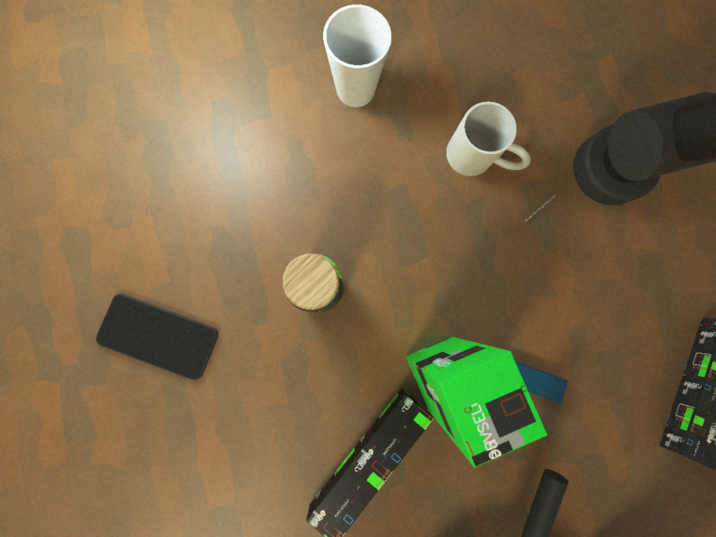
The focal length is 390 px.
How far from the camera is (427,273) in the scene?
20.87 inches

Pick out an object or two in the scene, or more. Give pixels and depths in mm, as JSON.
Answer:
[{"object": "phone", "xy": [157, 336], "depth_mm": 505}, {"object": "cup", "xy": [356, 46], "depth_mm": 511}, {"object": "mug", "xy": [485, 135], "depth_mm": 545}, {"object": "box", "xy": [368, 465], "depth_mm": 463}]

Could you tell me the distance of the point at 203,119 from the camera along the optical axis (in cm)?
54.6

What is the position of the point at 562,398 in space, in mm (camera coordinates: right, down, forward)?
(259, 165, 500)

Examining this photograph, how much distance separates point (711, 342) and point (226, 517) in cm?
65.2

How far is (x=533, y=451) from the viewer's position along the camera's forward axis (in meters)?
0.508

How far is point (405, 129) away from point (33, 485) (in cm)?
66.4

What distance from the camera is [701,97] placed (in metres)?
0.426

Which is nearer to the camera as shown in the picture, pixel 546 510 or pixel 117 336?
pixel 546 510

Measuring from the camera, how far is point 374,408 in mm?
510

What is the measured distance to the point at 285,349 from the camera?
20.28 inches

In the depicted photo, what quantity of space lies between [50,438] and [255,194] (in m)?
0.403

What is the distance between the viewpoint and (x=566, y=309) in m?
0.529

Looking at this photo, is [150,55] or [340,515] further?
[150,55]

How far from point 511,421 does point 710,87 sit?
597 mm

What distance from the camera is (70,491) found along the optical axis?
49.0 cm

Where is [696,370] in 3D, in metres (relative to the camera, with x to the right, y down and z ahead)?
(0.435, 0.130, 0.506)

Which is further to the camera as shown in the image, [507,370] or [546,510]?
[546,510]
